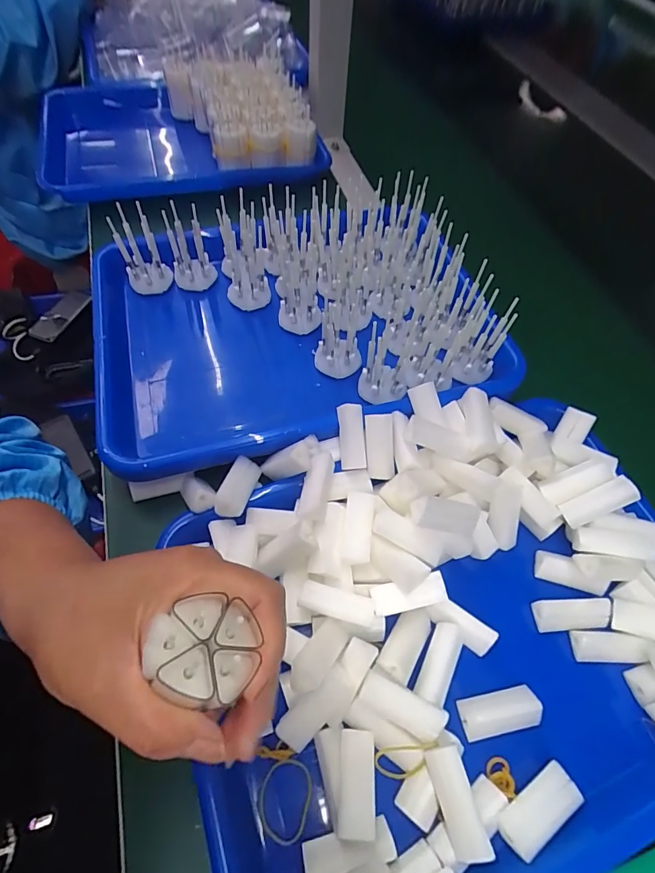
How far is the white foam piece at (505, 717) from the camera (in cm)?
25.5
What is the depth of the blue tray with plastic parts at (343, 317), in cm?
37.1
